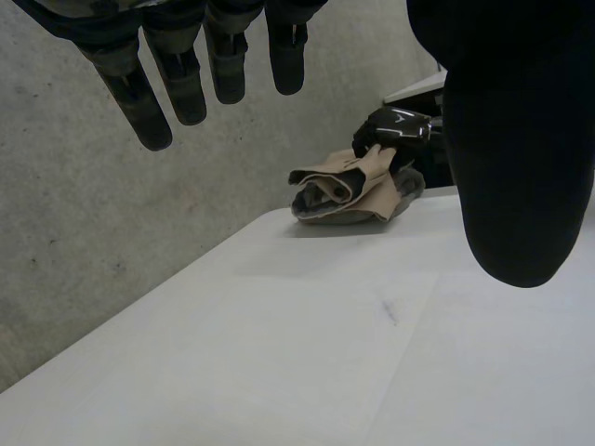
(1) Which one is more in the foreground, the point at (x=24, y=365) or the point at (x=442, y=279)? Reply in plain English.
Solution: Comparing the point at (x=24, y=365) and the point at (x=442, y=279), the smaller distance from the camera belongs to the point at (x=442, y=279).
(2) Which is at less depth: the point at (x=489, y=373) or the point at (x=582, y=275)? Reply in plain English.
Solution: Out of the point at (x=489, y=373) and the point at (x=582, y=275), closest to the camera is the point at (x=489, y=373).
(3) Tell me how far into the scene the point at (x=261, y=42) sits, measured from the camera. (Unit: centimetres) Roughly is fine. Reply in plain English.
Solution: Seen from the camera, the point at (x=261, y=42) lies at a depth of 103 centimeters.
(4) How far is the point at (x=72, y=161) from me, looking through this camera (centimetres)? Roughly is fine. Reply in plain English.
Solution: The point at (x=72, y=161) is at a depth of 63 centimeters.
(5) How far does the camera sit from the point at (x=362, y=161) (centimetres)? Roughly is fine. Reply in plain English.
Solution: The camera is separated from the point at (x=362, y=161) by 63 centimeters.
(6) Please give distance of the point at (x=261, y=42) from the point at (x=582, y=275). (Unit: centimetres) Roughly is fine. Reply in plain English.
Solution: As the crow flies, the point at (x=261, y=42) to the point at (x=582, y=275) is 96 centimeters.
